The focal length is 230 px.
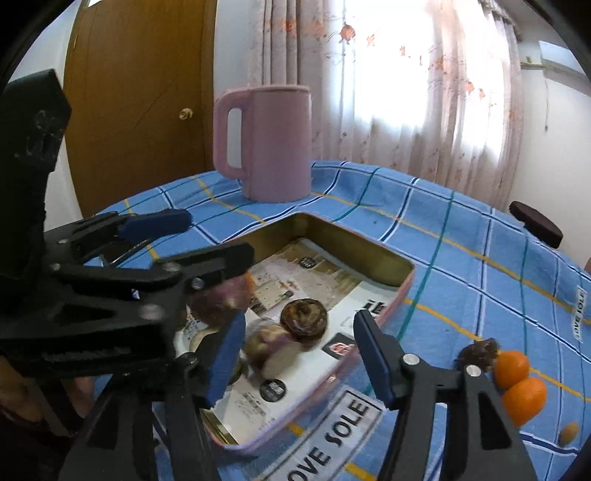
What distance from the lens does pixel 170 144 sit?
81.0 centimetres

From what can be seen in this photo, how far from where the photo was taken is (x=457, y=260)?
25.6 cm

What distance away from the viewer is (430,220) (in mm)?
316

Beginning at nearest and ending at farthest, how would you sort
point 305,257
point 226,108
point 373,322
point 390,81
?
1. point 373,322
2. point 305,257
3. point 226,108
4. point 390,81

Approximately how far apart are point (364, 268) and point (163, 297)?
0.661ft

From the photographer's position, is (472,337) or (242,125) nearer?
(472,337)

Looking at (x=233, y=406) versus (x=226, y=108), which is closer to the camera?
(x=233, y=406)

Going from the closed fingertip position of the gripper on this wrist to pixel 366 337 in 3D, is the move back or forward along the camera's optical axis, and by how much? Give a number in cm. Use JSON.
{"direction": "back", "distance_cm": 3.5}

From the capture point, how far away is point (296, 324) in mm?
160

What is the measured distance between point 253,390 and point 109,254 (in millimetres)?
284

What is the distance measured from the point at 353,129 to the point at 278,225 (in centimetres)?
93.0

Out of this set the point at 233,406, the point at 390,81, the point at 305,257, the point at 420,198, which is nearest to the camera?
the point at 233,406

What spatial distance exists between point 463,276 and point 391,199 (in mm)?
184

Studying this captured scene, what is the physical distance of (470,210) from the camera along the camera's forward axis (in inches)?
11.26

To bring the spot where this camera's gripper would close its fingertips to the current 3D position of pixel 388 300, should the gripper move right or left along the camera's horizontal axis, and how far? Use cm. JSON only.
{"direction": "right", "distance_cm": 8.4}

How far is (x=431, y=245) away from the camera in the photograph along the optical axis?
0.934 ft

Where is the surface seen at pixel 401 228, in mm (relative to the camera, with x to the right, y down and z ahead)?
(159, -40, 321)

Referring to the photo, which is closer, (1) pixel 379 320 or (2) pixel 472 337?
(1) pixel 379 320

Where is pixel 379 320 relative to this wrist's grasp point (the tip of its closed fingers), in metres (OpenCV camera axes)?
(0.051, 0.005, 0.005)

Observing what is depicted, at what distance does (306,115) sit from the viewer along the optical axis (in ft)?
1.118

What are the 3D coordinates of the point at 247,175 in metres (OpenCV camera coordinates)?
(-0.092, -0.144, 0.387)

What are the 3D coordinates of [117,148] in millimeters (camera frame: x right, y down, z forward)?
(-772, -452, 657)

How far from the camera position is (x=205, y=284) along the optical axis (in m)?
0.091

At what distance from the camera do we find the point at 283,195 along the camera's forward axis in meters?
0.398

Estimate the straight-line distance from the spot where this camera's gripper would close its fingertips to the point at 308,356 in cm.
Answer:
5.0

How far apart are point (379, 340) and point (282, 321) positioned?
0.094m

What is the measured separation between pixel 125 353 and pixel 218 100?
372 millimetres
